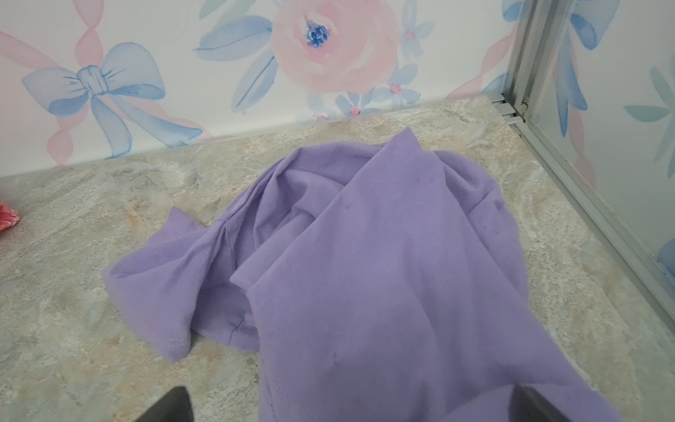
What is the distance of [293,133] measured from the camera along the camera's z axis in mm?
405

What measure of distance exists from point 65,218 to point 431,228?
0.368m

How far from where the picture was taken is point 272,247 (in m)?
0.218

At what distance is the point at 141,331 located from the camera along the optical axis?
0.802 ft

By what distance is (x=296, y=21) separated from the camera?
0.369 metres

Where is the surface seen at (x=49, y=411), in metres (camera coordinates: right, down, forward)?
(-0.195, 0.128, 0.233)

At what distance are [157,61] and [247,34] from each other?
0.104 m

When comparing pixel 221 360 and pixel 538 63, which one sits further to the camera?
pixel 538 63

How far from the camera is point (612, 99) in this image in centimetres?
31.7

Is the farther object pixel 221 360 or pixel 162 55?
pixel 162 55

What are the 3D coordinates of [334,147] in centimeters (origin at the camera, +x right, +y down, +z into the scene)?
(-0.2, -4.7, 26.5)

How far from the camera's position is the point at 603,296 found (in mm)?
234

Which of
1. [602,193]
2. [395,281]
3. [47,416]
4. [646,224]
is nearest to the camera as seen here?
[395,281]

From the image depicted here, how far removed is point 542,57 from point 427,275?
0.332 m

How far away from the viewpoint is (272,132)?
0.411 meters

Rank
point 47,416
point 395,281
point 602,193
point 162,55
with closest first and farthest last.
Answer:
1. point 395,281
2. point 47,416
3. point 602,193
4. point 162,55

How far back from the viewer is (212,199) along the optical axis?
13.74 inches

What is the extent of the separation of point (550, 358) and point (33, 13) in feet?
1.700

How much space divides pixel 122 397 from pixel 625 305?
356mm

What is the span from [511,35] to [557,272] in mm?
292

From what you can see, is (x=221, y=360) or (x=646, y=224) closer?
(x=221, y=360)

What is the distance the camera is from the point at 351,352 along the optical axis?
184 mm

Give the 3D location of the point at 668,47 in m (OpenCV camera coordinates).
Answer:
(0.267, -0.123, 0.258)
